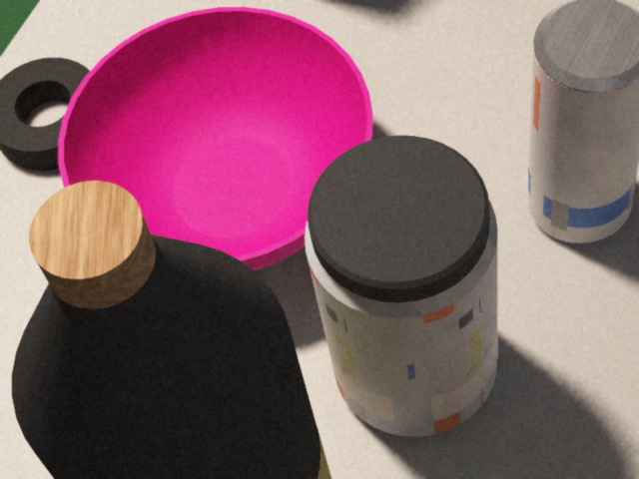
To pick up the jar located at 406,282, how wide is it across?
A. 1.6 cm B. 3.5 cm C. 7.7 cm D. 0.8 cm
C
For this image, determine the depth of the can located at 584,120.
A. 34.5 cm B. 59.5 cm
B
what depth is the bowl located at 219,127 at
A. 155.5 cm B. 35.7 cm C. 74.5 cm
C
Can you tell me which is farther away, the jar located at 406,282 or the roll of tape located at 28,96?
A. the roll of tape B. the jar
A
